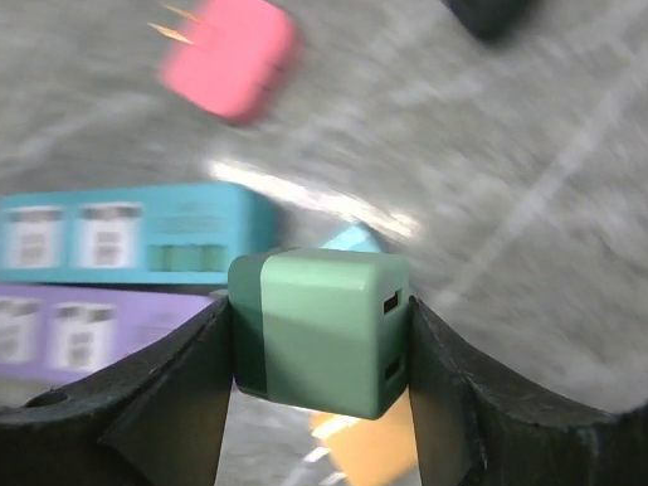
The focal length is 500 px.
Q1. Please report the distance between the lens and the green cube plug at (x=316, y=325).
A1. About 4.8 inches.

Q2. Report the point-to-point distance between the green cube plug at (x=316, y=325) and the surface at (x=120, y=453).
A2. Close to 2.3 inches.

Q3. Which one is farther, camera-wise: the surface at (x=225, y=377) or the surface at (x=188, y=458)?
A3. The surface at (x=225, y=377), by depth.

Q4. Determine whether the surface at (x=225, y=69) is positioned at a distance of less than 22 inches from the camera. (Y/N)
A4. Y

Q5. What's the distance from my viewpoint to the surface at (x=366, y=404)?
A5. Around 4.8 inches.

